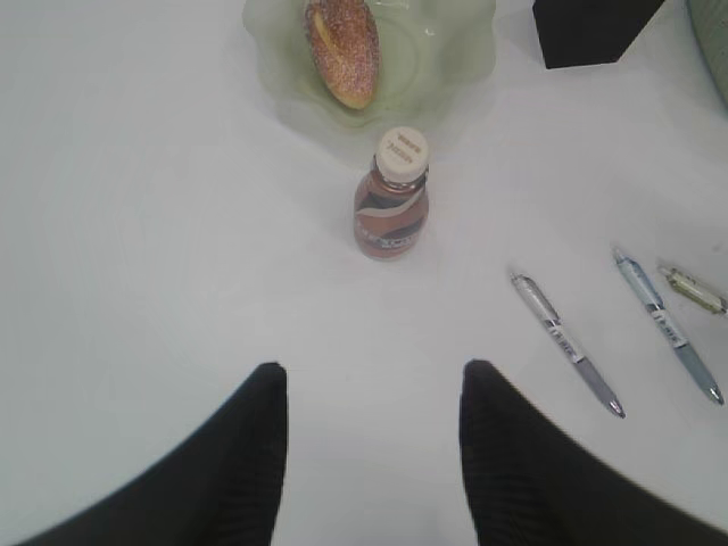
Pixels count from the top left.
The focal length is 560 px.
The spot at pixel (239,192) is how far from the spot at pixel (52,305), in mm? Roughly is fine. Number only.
178
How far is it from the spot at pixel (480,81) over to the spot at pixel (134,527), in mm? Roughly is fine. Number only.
525
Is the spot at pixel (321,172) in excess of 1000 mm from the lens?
Nope.
